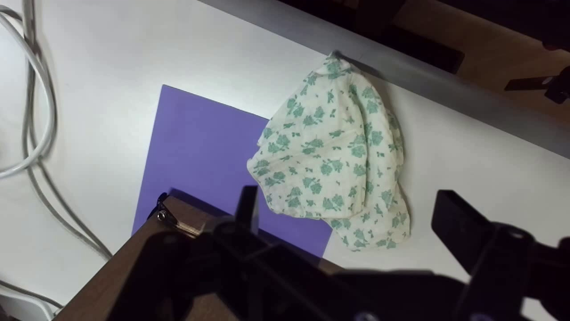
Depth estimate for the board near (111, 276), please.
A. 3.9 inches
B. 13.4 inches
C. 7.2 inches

B

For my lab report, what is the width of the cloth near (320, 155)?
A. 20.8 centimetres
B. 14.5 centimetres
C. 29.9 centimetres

A

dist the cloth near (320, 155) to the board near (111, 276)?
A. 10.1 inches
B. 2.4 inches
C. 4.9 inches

A

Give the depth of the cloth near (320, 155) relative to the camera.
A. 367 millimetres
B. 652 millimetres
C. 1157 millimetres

A

